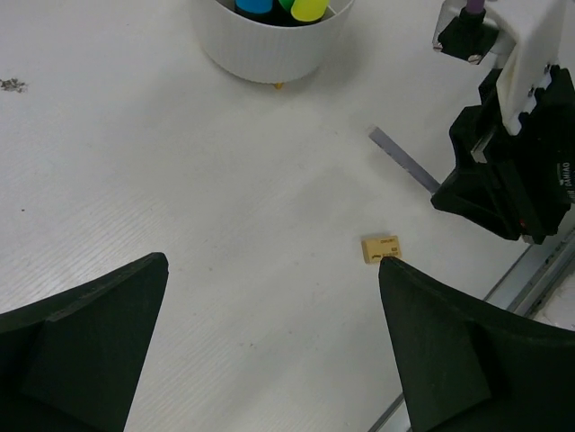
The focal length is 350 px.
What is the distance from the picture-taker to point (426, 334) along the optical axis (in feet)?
0.328

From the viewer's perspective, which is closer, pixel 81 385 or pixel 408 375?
pixel 81 385

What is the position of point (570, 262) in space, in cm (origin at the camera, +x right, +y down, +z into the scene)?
(30.7, 4.3, 37.1)

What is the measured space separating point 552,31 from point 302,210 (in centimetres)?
21.5

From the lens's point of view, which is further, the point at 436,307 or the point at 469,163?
the point at 469,163

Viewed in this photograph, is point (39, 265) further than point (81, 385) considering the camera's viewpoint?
Yes

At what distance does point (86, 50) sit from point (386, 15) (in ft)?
1.063

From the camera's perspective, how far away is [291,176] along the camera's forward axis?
338 millimetres

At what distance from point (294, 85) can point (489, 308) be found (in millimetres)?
318

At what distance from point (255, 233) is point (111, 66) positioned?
8.32 inches

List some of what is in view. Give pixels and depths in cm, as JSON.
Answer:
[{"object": "round white organizer", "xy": [270, 49], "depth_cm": 28.5}]

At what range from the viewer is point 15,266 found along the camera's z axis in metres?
0.280

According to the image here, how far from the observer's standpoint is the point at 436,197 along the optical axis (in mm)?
287

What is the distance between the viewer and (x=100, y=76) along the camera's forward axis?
12.88 inches

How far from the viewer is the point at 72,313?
8.5 centimetres

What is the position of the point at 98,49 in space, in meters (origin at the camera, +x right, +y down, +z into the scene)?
(-0.178, -0.165, 0.333)

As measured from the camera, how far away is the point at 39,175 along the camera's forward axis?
29.8 centimetres

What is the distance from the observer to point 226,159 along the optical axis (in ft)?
1.083
